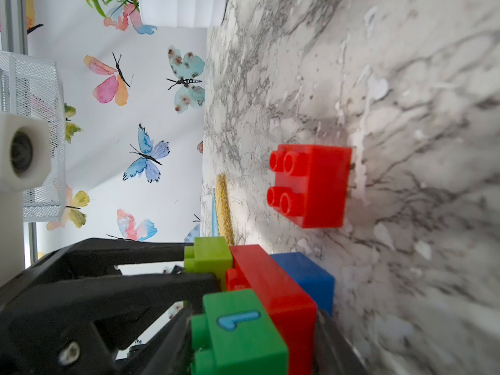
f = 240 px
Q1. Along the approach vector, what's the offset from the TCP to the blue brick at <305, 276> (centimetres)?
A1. 1.6

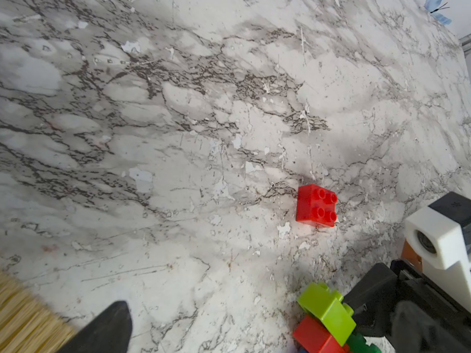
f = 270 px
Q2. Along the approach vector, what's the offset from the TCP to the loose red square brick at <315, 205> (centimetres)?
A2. 13.6

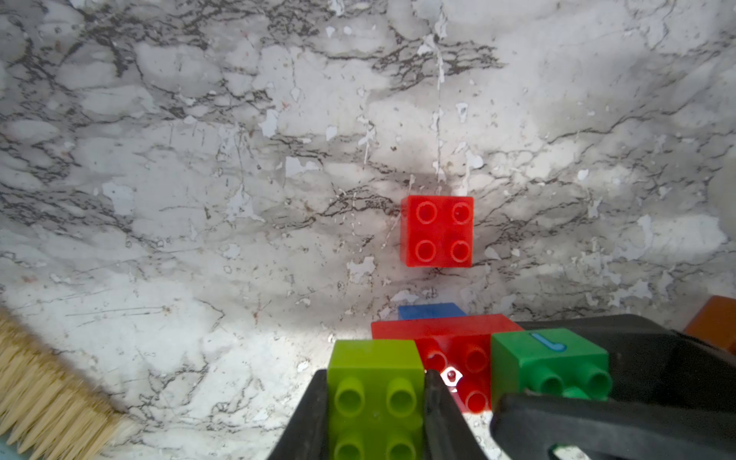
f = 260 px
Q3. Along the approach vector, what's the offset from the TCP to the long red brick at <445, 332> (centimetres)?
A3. 1.4

